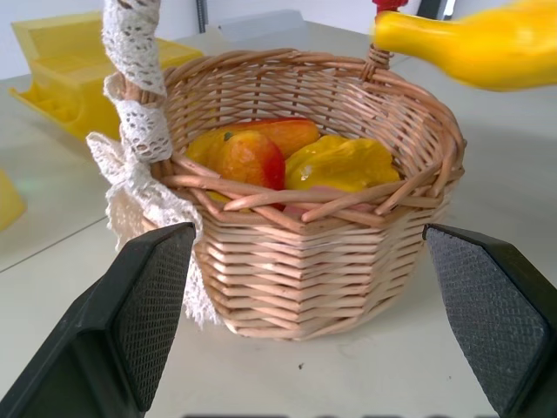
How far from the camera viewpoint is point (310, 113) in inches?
12.19

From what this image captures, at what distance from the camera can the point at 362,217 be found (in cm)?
14.3

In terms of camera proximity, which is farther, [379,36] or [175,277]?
[379,36]

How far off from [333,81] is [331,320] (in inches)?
7.60

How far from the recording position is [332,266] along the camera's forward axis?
0.17 m

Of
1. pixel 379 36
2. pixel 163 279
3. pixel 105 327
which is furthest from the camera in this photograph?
pixel 379 36

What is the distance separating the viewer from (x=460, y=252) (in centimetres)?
8.3

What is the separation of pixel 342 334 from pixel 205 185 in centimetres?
12.6

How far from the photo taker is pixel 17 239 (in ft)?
0.88

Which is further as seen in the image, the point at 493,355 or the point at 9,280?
the point at 9,280

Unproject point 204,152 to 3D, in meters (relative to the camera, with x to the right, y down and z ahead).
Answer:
(-0.055, -0.043, 0.253)

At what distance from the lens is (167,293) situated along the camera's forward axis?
0.269 feet

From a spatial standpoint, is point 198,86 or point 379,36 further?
point 198,86

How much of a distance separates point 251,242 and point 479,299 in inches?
3.80

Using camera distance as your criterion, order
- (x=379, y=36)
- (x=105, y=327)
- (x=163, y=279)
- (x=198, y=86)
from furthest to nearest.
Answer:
(x=198, y=86)
(x=379, y=36)
(x=163, y=279)
(x=105, y=327)

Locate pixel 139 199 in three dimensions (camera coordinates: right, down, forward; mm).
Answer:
(-59, -5, 145)

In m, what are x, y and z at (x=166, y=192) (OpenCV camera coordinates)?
(-0.047, -0.008, 0.144)

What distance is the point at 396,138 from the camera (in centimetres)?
26.4

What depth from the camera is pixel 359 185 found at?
9.37 inches

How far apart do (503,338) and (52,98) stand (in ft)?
1.36

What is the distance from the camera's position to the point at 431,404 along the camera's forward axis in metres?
0.18

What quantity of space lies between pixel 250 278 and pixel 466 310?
0.11 m
